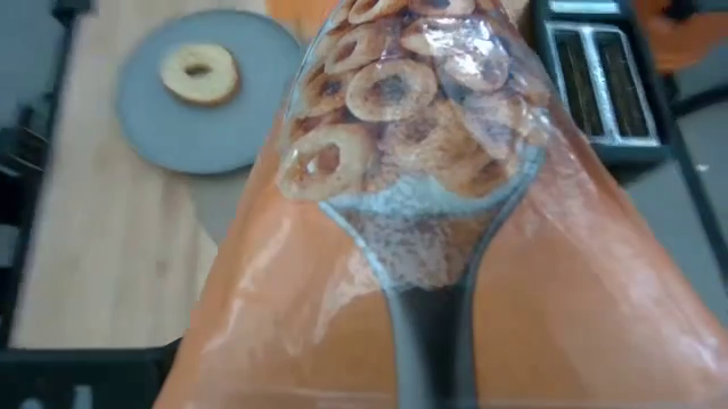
- the spot at pixel (554, 60) to the spot at pixel (327, 220) straight line (millimeters): 395
- proximity winner the spot at pixel (327, 220) vs the spot at pixel (669, 31): spot at pixel (327, 220)
- the spot at pixel (158, 316) to the spot at pixel (280, 71) dist (millimeters): 354
- the spot at pixel (116, 227) depth (millimeters): 447
- the spot at pixel (158, 316) z distance from camera (millimeters): 417
- camera depth of the spot at pixel (280, 71) (millimeters): 528
- depth of the spot at pixel (554, 60) (millimeters): 375
- straight-line distance the spot at pixel (669, 31) to the spot at pixel (17, 19) (millimeters): 1765
